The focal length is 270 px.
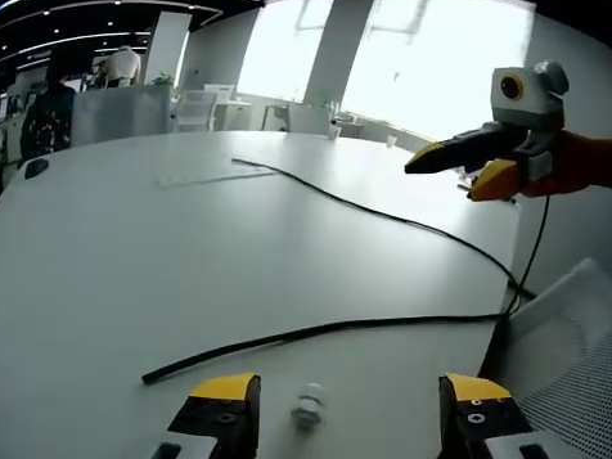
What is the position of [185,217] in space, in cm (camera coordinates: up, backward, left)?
(2.2, -40.3, 19.1)

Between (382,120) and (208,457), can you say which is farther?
(382,120)

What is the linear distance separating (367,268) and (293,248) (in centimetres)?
10.7

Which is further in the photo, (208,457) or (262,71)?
(262,71)

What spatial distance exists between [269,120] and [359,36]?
161.8 centimetres

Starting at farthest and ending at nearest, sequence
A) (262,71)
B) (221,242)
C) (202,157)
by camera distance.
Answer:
(262,71), (202,157), (221,242)

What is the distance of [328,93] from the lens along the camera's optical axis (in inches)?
125.48

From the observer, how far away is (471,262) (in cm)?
45.7

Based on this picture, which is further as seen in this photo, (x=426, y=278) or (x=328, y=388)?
(x=426, y=278)

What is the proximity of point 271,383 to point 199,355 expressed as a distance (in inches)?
2.51

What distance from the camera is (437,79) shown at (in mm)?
2165

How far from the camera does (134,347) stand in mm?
188

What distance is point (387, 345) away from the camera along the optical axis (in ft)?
0.811

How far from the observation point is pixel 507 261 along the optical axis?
0.497 meters

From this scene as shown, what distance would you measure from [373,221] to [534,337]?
0.365m

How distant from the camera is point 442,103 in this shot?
2.193 m

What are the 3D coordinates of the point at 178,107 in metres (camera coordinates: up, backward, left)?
(1.391, -2.630, 1.486)

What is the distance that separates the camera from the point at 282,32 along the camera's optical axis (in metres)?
3.637

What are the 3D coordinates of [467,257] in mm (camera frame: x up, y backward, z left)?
(-52, -471, -319)

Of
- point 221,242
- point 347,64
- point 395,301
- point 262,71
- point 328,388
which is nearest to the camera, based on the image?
point 328,388

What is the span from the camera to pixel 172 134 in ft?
3.201

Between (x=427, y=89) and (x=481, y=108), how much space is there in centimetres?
59.4

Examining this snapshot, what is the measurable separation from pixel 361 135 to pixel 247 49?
3271mm
